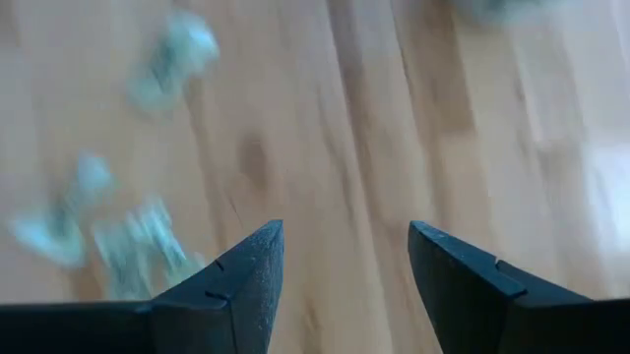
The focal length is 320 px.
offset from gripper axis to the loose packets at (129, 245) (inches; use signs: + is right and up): [-4.7, -1.8]
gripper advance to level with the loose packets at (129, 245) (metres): 0.062
